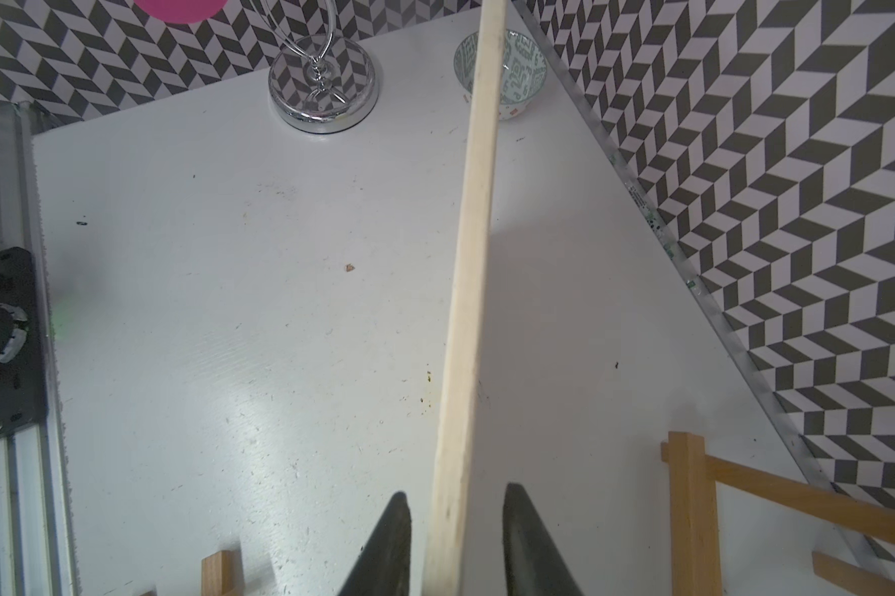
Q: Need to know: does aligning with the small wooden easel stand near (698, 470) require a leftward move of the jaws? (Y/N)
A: N.
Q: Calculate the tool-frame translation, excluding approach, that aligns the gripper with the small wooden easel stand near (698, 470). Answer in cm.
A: 25.6 cm to the right; 18.2 cm down.
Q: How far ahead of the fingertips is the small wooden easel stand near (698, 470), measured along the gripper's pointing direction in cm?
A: 16.4 cm.
